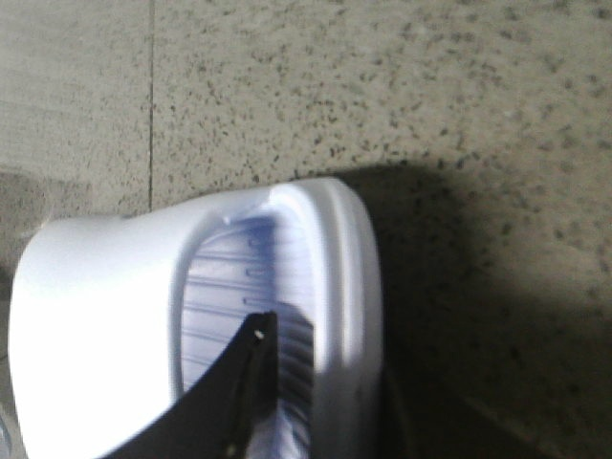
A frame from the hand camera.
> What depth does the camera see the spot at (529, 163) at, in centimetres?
Roughly 10.3 centimetres from the viewpoint.
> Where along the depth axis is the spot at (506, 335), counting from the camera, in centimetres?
10.4 centimetres from the camera.
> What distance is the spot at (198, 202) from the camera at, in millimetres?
Its depth is about 127 millimetres.
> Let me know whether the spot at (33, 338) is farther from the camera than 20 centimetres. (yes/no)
no
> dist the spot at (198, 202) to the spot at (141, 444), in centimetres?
Around 7.1 centimetres, point to point.
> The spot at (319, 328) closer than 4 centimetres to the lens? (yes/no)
no
